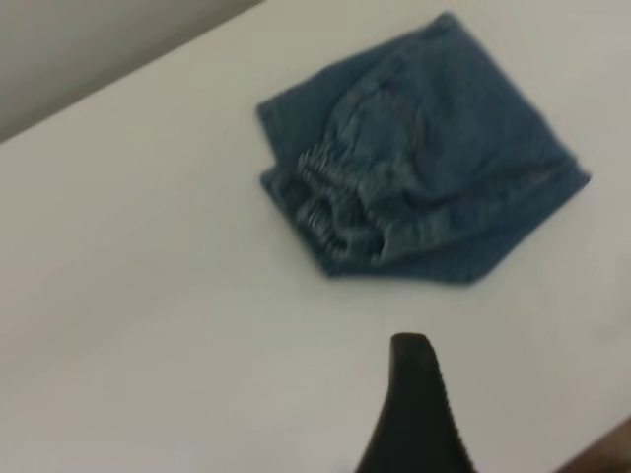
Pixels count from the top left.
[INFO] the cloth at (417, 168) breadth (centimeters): 27
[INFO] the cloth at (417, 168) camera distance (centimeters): 60
